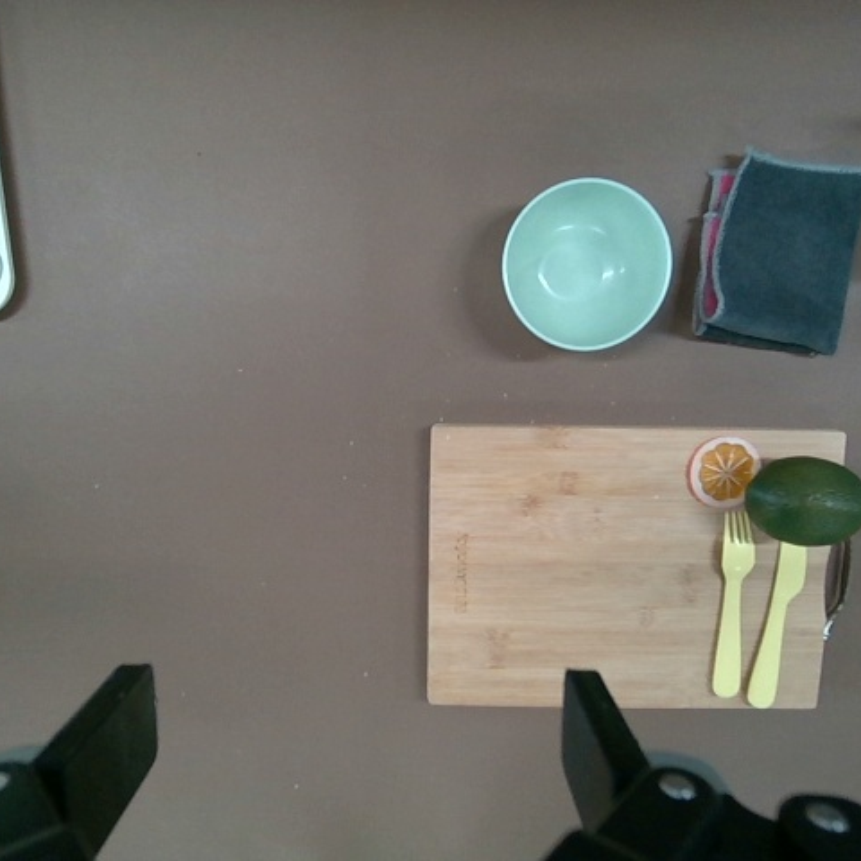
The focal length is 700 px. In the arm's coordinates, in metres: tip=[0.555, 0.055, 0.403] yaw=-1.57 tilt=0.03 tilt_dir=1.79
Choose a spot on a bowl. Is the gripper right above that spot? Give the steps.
Bowl: at (589, 259)
Going straight down, the gripper lands at: (409, 445)
Error right in the image ≈ 0.138 m
Error up in the image ≈ 0.144 m
Image right, in the arm's axes = (cos(yaw), sin(yaw)) = (cos(-1.57), sin(-1.57)) = (0.001, -1.000)
Image up, in the arm's axes = (-sin(yaw), cos(yaw)) = (1.000, 0.001)
Move = error right · image right + error up · image up = 0.138 · (0.001, -1.000) + 0.144 · (1.000, 0.001) = (0.144, -0.138) m
New position = tip + move = (0.555, 0.055) + (0.144, -0.138) = (0.699, -0.083) m
Distance to move = √(0.144² + (-0.138)²) = 0.199 m
Lined up (within 0.02 m)? 0.199 ≥ 0.02, so no
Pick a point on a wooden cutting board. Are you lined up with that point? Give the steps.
Wooden cutting board: at (573, 556)
Going straight down, the gripper lands at: (409, 445)
Error right in the image ≈ 0.132 m
Error up in the image ≈ -0.090 m
Image right, in the arm's axes = (cos(yaw), sin(yaw)) = (cos(-1.57), sin(-1.57)) = (0.001, -1.000)
Image up, in the arm's axes = (-sin(yaw), cos(yaw)) = (1.000, 0.001)
Move = error right · image right + error up · image up = 0.132 · (0.001, -1.000) + (-0.090) · (1.000, 0.001) = (-0.090, -0.132) m
New position = tip + move = (0.555, 0.055) + (-0.090, -0.132) = (0.465, -0.077) m
Distance to move = √((-0.090)² + (-0.132)²) = 0.160 m
Lined up (within 0.02 m)? 0.160 ≥ 0.02, so no
